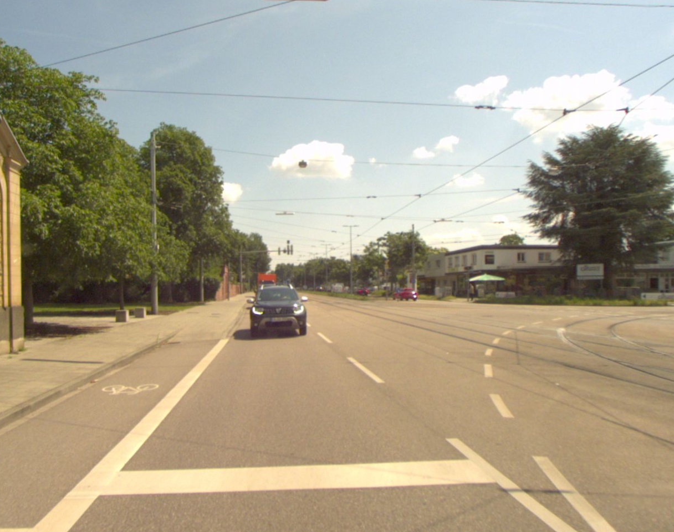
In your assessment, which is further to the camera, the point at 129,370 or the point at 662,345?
the point at 662,345

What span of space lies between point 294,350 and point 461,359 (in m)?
4.29

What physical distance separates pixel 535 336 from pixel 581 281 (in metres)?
45.2

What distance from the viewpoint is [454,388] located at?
8.16 meters

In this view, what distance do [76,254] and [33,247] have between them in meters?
2.49

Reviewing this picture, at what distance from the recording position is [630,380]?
9.34 metres

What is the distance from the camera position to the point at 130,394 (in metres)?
7.86

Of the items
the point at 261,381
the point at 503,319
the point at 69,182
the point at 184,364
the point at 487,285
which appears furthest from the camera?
the point at 487,285

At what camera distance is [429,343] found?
14712 millimetres

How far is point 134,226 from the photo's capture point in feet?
55.0

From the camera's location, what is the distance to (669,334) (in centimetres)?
1785

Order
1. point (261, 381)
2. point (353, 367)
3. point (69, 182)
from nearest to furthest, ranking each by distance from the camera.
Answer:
point (261, 381) < point (353, 367) < point (69, 182)

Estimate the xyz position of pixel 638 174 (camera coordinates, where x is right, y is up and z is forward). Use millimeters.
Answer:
(29102, 8777, 55031)

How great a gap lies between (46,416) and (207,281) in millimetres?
39829

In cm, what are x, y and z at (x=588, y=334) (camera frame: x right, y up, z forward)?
(811, -231, 1782)

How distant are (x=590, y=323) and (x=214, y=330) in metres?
15.6

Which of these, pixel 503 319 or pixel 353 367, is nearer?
pixel 353 367

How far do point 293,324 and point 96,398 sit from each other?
359 inches

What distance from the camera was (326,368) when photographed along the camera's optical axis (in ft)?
33.0

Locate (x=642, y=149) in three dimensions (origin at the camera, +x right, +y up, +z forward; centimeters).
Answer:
(2947, 1126, 5524)

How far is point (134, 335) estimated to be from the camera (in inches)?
640

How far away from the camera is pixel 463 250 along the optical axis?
76700mm

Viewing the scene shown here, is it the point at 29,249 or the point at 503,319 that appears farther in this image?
the point at 503,319
